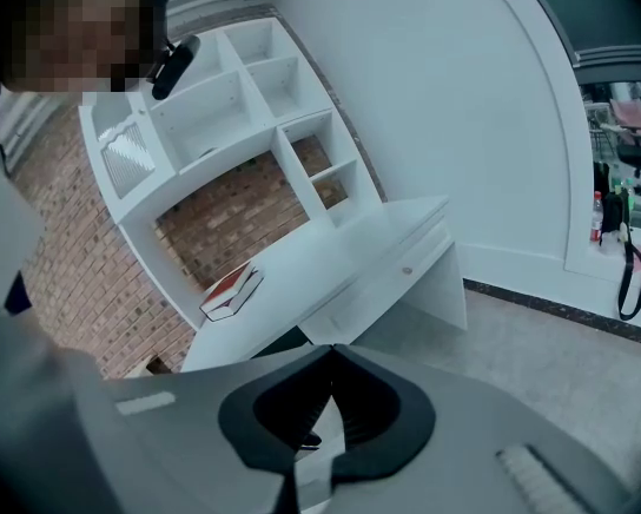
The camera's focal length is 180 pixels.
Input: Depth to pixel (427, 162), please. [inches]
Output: About 29.4 in from the camera.
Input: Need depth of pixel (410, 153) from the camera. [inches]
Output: Around 31.4 in.
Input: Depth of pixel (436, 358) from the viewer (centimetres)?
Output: The camera is 76.1 cm from pixel (436, 358).
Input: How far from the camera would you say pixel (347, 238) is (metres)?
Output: Somewhere near 0.631 m.
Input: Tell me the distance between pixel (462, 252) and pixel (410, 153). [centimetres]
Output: Best guess: 64.5 cm.
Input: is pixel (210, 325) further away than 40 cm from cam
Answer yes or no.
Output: Yes.
